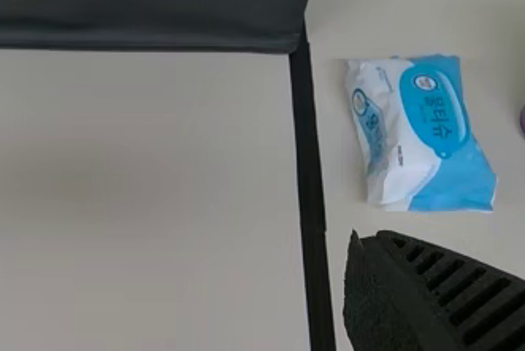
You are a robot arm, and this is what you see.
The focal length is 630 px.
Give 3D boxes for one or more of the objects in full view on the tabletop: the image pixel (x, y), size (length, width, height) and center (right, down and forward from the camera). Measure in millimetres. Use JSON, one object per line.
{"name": "blue white wipes packet", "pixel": [421, 150], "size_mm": [129, 86, 57], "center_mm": [115, -31, 498]}

